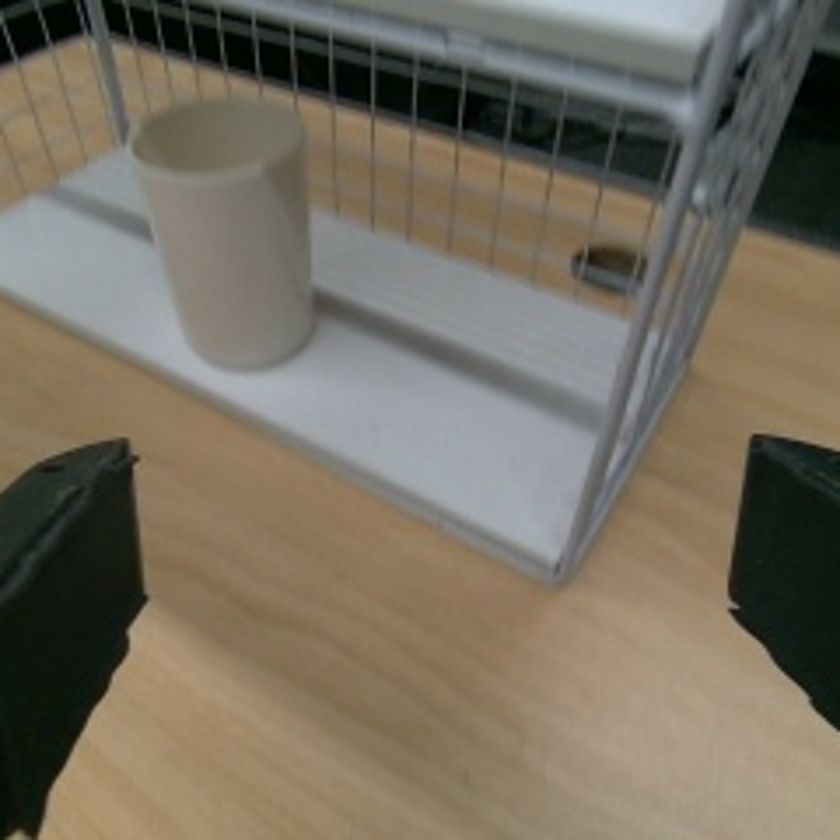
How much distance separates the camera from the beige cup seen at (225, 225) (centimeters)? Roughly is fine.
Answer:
Around 30 centimeters.
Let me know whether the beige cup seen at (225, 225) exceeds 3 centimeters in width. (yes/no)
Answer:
Yes.
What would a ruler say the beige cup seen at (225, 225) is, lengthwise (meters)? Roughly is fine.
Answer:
I'd say 0.12 meters.
